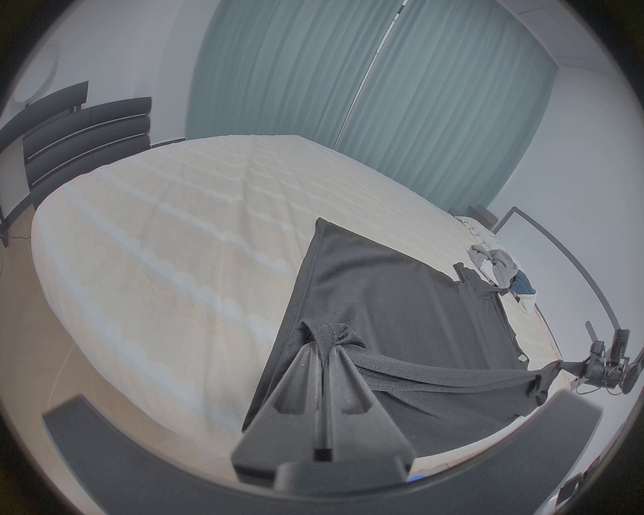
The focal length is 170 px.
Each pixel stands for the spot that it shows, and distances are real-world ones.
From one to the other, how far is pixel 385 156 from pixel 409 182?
0.332 meters

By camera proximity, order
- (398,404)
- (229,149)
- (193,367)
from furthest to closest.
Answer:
(229,149) → (398,404) → (193,367)

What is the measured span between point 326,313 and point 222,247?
13.8cm

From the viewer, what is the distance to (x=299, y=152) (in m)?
0.697

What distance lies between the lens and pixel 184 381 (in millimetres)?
88

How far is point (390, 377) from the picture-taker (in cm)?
13.1

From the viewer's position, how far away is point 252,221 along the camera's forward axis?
0.239 meters

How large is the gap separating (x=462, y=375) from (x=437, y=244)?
16.63 inches

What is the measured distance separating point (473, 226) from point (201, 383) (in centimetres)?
168.9

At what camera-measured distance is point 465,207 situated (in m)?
1.489

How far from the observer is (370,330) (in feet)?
0.553

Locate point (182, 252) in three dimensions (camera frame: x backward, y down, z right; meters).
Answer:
(-0.157, -0.005, -0.148)

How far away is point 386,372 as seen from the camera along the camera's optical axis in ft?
0.424

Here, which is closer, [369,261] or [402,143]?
[369,261]

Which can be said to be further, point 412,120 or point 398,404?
point 412,120

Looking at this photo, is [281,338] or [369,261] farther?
[369,261]

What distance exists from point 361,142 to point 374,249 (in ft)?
4.623

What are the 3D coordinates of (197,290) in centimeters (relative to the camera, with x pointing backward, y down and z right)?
(-13.9, 3.0, -11.4)

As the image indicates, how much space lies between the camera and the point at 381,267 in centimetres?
27.1

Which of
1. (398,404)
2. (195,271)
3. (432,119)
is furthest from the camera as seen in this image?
(432,119)

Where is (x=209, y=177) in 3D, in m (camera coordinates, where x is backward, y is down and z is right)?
(-0.287, -0.158, -0.218)

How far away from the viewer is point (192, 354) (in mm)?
103

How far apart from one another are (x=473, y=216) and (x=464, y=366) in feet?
6.533
